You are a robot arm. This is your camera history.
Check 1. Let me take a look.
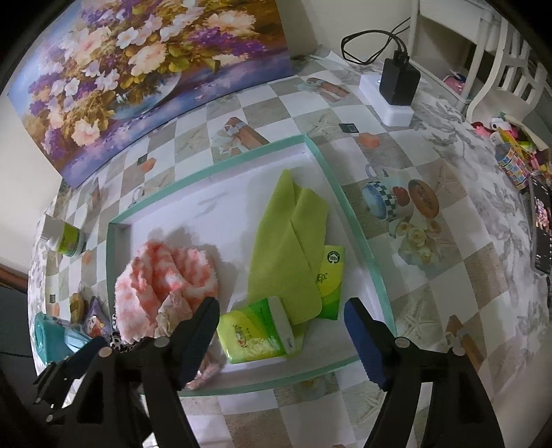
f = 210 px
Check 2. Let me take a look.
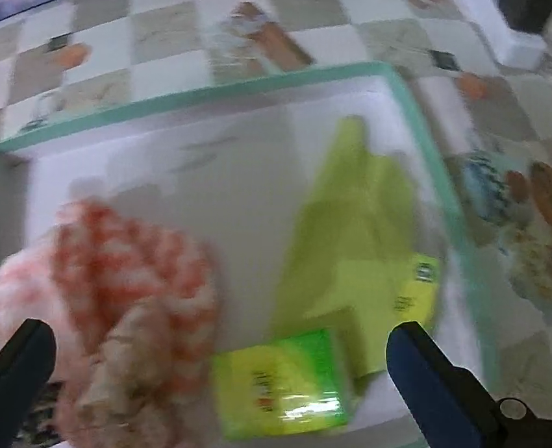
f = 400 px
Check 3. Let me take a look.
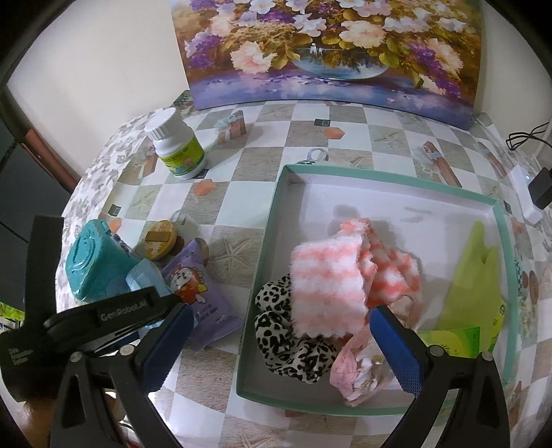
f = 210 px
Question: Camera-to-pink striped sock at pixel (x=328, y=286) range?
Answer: 14.7 cm

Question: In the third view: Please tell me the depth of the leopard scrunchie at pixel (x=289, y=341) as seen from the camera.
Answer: 13.8 cm

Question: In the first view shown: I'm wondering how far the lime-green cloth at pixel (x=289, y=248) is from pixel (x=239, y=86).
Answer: 33.1 cm

